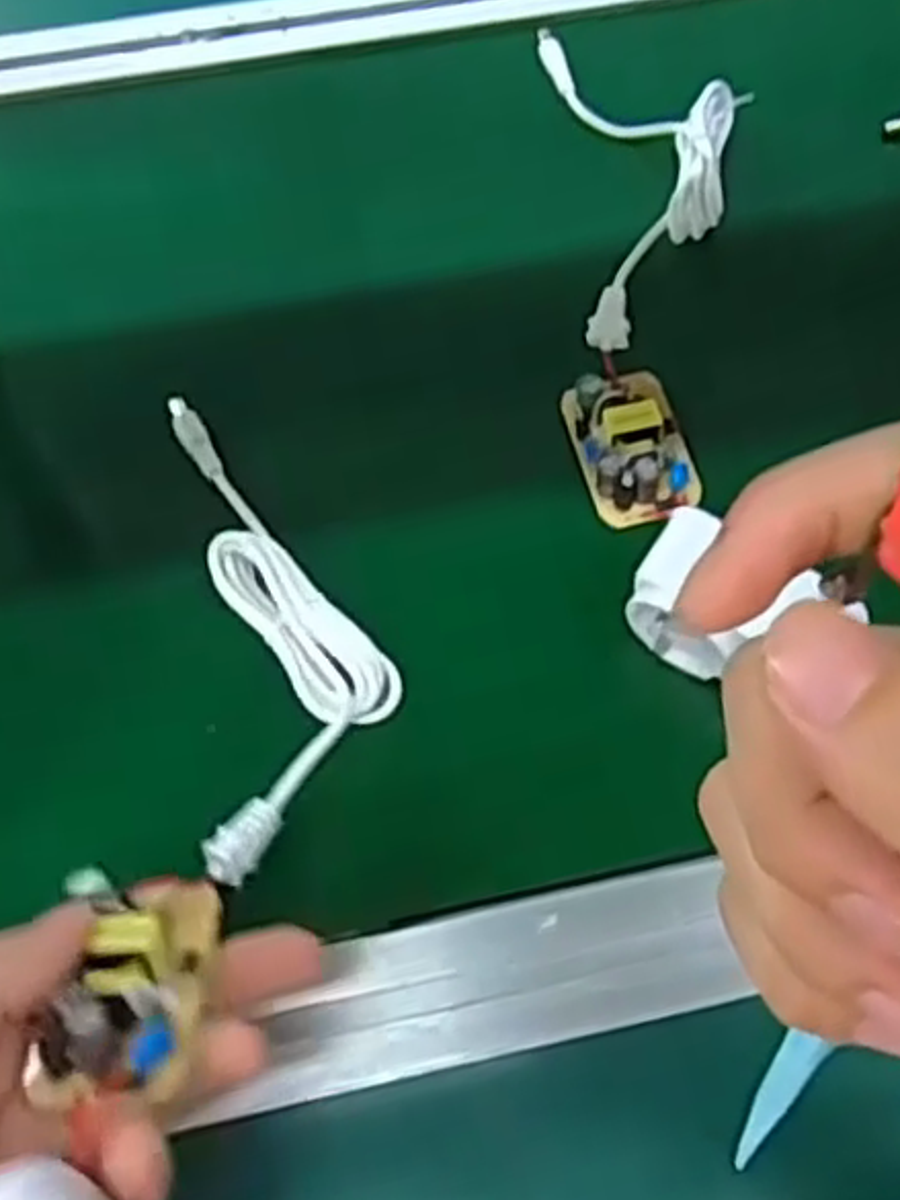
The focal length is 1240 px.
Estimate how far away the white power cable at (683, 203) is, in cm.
51.4
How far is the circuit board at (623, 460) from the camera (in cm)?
44.2
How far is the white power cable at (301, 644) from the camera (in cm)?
39.6
